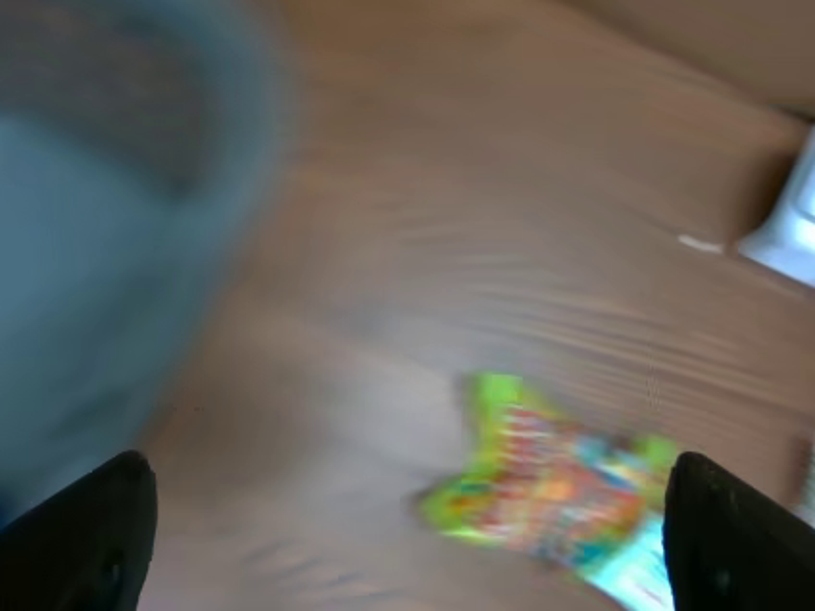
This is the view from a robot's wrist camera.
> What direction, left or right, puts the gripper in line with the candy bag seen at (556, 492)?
It's right for the candy bag seen at (556, 492).
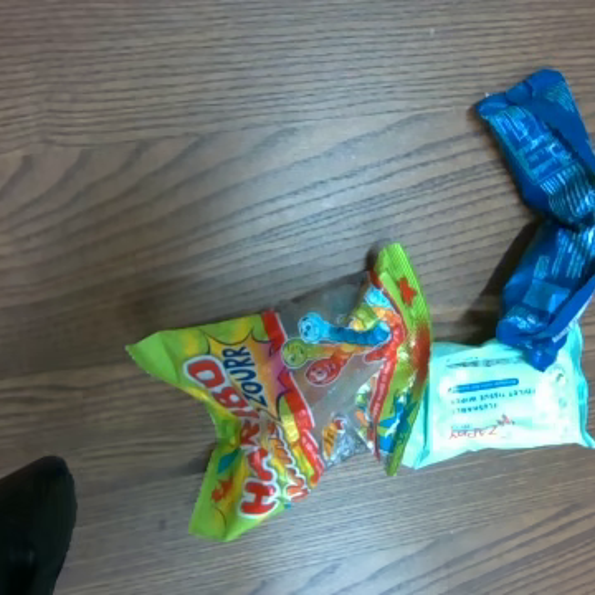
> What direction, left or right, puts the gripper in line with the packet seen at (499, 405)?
It's right for the packet seen at (499, 405).
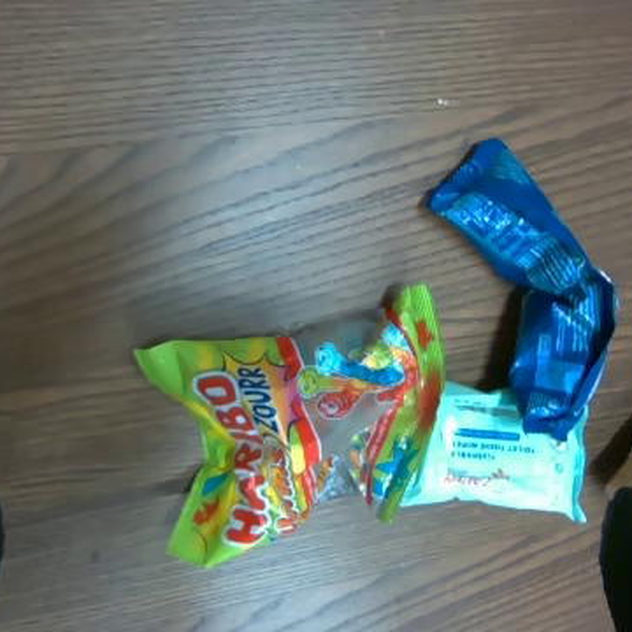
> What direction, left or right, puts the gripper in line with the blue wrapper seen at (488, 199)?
It's right for the blue wrapper seen at (488, 199).
